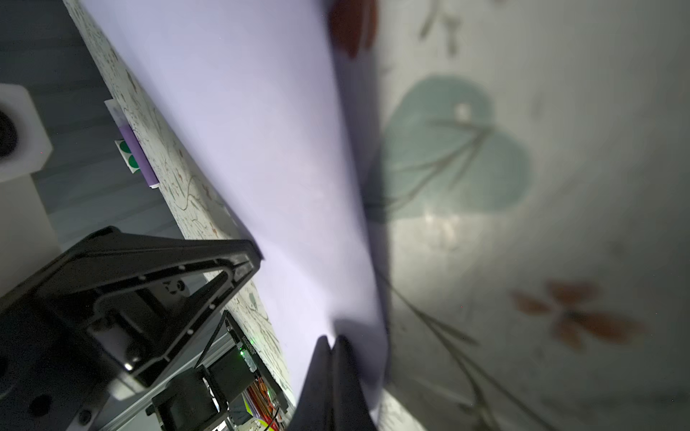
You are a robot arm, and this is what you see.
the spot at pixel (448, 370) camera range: 5.6 centimetres
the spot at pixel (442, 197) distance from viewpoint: 3.9 centimetres
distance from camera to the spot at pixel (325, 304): 8.7 centimetres
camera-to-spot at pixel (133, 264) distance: 9.6 centimetres
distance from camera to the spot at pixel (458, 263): 4.2 centimetres
